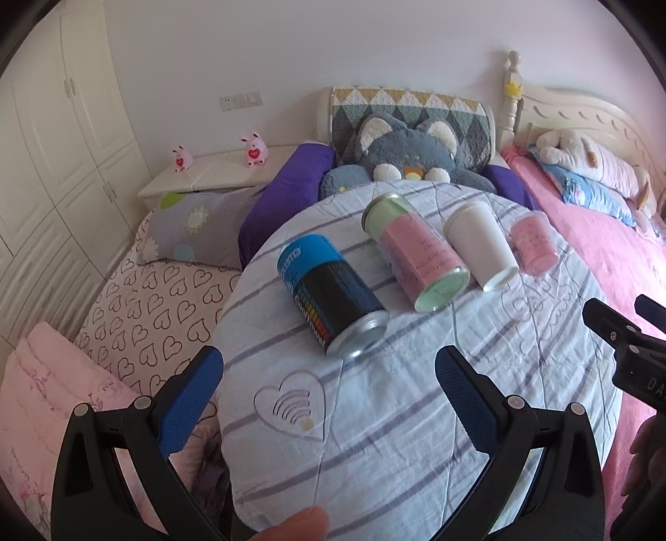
Query: the depth at the point at (398,308)?
(1) 38 cm
(2) 26 cm
(3) 12 cm
(4) 17 cm
Result: 2
Query: the depth at the point at (245,317)?
(1) 8 cm
(2) 15 cm
(3) 26 cm
Result: 3
Query: the depth at the point at (265,166)?
(1) 218 cm
(2) 107 cm
Result: 2
Query: the depth at the point at (351,456)?
(1) 5 cm
(2) 30 cm
(3) 9 cm
(4) 17 cm
Result: 4
Query: the depth at the point at (309,80)?
(1) 93 cm
(2) 170 cm
Result: 1
Query: the depth at the point at (182,110)?
(1) 13 cm
(2) 110 cm
(3) 54 cm
(4) 26 cm
Result: 2
Query: How far does the camera sit from the point at (239,146)?
(1) 439 cm
(2) 233 cm
(3) 124 cm
Result: 3
